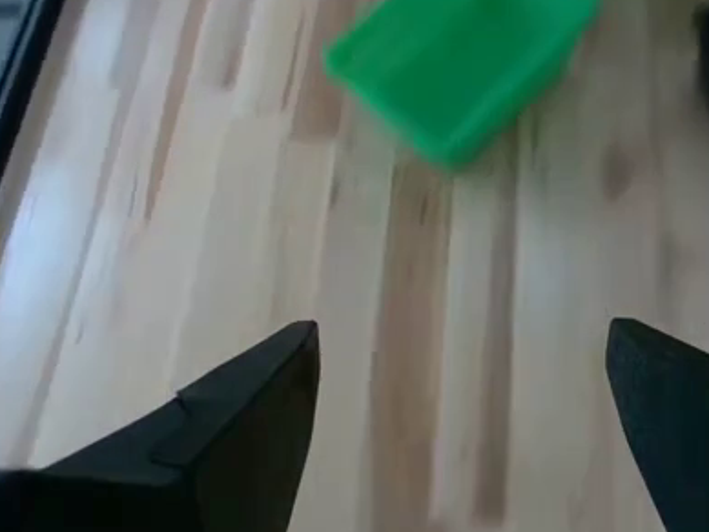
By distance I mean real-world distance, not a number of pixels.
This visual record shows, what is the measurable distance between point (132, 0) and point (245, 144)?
0.654ft

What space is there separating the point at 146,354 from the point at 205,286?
5.9cm

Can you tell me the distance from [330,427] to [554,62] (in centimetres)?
27.9

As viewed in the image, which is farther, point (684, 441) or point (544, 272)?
point (544, 272)

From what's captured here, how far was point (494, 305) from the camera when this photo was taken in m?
0.37

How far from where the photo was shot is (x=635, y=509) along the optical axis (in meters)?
0.32

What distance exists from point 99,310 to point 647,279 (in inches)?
14.74

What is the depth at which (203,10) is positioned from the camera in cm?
51.3

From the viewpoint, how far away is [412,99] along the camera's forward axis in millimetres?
431

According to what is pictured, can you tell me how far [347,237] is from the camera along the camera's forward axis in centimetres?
41.1

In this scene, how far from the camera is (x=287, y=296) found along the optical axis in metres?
0.41

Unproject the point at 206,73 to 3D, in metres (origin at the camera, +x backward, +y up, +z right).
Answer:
(-0.489, 0.157, -0.119)

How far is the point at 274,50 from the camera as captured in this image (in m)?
0.48

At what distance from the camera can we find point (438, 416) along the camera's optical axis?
0.36 m

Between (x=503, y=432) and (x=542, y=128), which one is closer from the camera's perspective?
(x=503, y=432)

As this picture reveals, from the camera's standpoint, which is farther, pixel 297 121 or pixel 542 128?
pixel 297 121

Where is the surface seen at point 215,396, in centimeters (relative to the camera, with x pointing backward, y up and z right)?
(-7.6, -1.6, -1.7)

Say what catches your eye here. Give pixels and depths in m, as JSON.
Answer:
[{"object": "green basket", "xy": [460, 31], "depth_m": 0.439}]
